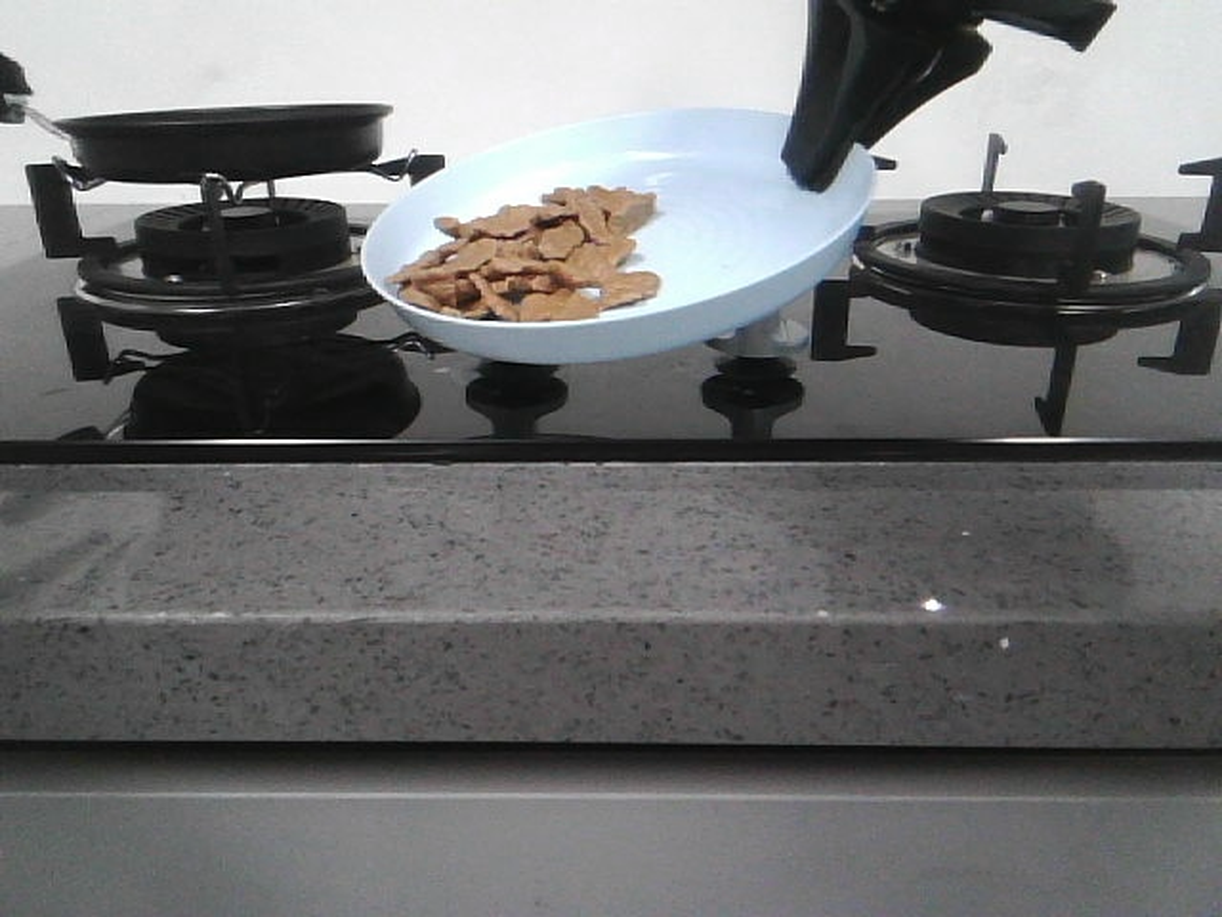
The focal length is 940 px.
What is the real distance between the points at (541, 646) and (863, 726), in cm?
8.7
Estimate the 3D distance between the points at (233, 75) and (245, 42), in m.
0.027
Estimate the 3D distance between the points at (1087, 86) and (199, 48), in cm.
71.0
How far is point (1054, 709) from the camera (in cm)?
24.1
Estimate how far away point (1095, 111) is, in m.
0.755
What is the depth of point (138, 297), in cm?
46.1
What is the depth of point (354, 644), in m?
0.237
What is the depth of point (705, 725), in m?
0.245
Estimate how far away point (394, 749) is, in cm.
28.6
